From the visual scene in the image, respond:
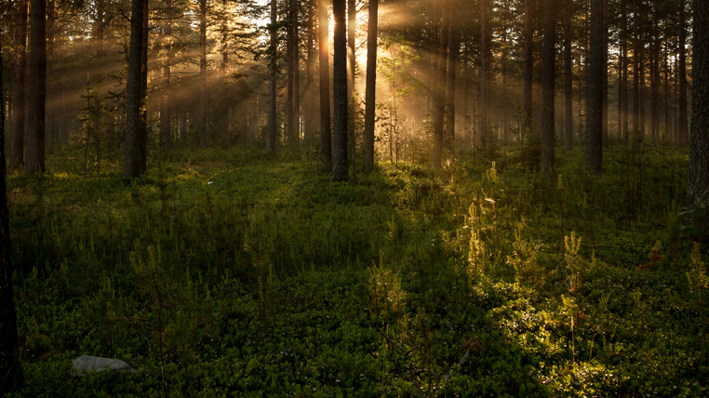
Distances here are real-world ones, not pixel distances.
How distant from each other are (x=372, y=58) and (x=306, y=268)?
34.5 ft

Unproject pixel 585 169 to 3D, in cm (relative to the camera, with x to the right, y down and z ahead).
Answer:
(739, -95, 1388)

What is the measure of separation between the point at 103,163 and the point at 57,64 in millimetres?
18169

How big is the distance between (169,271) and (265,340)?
2157mm

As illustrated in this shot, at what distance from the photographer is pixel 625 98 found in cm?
3497

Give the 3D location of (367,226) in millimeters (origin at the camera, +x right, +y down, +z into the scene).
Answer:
(230, 525, 7984)

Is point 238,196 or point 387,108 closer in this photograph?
point 238,196

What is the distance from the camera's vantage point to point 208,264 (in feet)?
18.7

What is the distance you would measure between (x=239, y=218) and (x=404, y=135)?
18926 mm

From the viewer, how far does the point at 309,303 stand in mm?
4806

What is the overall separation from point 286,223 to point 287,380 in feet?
14.4

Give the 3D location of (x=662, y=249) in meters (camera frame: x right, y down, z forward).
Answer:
(4.57, 0.75, 6.51)

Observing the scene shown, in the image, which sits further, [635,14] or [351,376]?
[635,14]

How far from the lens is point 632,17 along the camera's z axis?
30.2 meters

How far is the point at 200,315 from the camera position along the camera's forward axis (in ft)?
14.0

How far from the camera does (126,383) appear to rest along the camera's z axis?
125 inches

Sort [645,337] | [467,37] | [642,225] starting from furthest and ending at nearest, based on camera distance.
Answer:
[467,37]
[642,225]
[645,337]

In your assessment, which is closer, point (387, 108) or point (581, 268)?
point (581, 268)

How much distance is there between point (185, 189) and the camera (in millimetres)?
11417

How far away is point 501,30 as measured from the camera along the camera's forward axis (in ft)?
112

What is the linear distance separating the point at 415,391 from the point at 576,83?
43865 millimetres

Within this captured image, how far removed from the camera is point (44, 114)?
39.5ft

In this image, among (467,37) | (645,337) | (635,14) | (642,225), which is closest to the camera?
(645,337)
